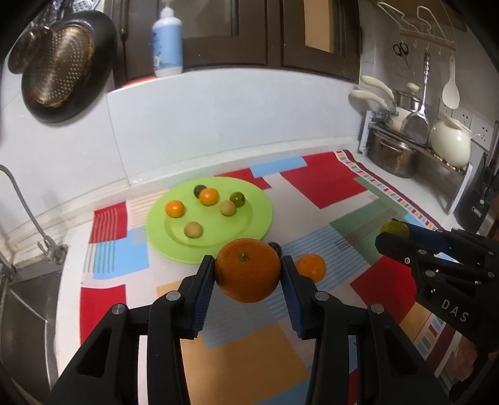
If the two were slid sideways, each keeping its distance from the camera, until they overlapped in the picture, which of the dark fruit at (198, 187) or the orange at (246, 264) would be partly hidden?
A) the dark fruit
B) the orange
A
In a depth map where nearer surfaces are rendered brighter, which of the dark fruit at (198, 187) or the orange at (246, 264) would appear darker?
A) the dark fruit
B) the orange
A
